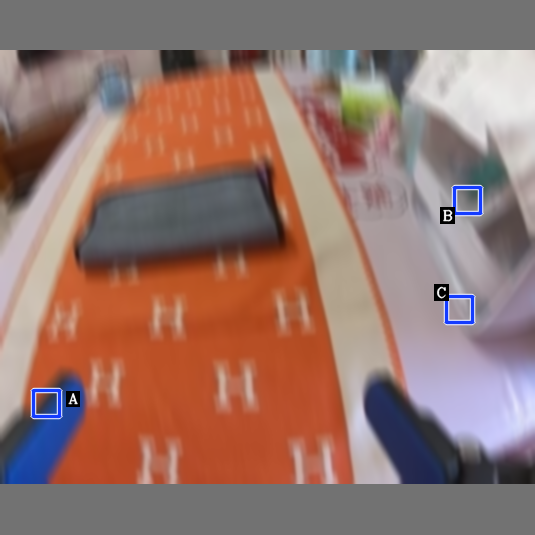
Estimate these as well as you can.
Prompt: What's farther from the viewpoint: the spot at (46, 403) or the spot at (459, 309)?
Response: The more distant is the spot at (459, 309).

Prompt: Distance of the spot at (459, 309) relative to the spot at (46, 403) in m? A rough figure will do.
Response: I'd say 0.42 m.

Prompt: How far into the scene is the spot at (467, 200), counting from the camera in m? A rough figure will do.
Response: Depth: 0.36 m.

